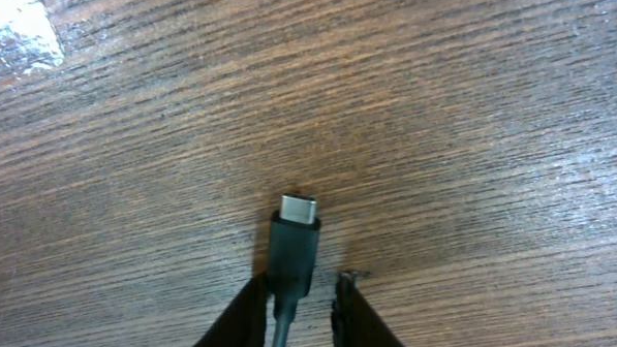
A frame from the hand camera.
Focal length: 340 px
### Let me know whether the surface at (452, 305) is farther from the camera than 50 mm. Write 1 for yes and 0 for no.
1

### Order the surface at (155, 273) and the surface at (589, 38) by distance to the camera: which is closest?
The surface at (589, 38).

### Straight-line distance, the surface at (83, 221) to the surface at (452, 305)? Roughly is fine.
106 mm.

### please estimate depth for the surface at (83, 221)
Roughly is fine.
88 mm.

### please estimate depth for the surface at (504, 246)
Roughly is fine.
88 mm.

### At what distance from the camera does the surface at (491, 148) appear? Roughly is fine.
77 mm.

### Range to the surface at (175, 108)? Roughly is fine.
75 mm.

